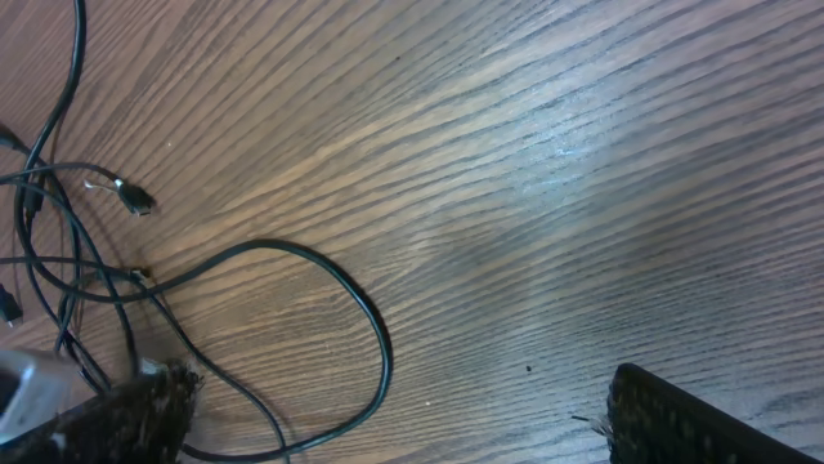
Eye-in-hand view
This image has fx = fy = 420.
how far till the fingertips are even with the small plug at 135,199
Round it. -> 7 inches
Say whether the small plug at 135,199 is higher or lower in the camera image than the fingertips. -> higher
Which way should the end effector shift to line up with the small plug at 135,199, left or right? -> left
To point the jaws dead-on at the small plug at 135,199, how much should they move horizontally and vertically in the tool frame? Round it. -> 7 inches to the left, 1 inch down
